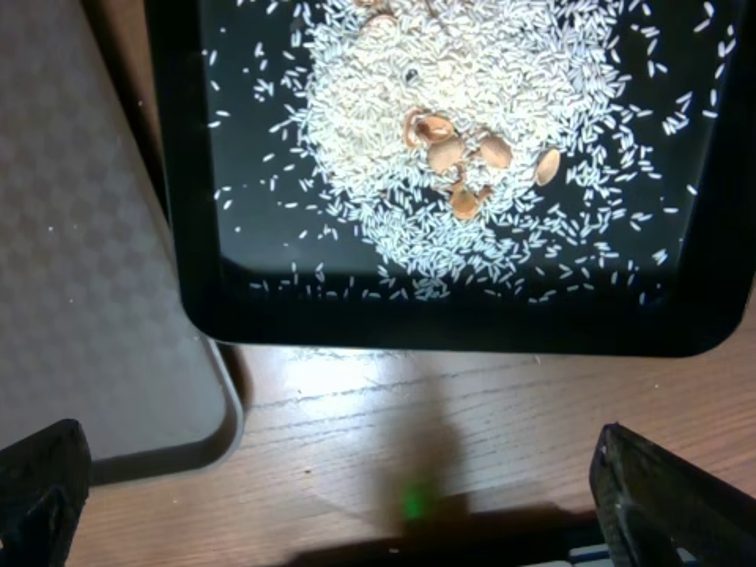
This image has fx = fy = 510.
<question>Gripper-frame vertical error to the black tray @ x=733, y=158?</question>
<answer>0.025m up</answer>
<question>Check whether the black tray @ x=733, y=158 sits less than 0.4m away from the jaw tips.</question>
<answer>Yes</answer>
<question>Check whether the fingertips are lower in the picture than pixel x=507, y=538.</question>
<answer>No</answer>
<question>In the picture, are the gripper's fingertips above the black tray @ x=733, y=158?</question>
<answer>No</answer>
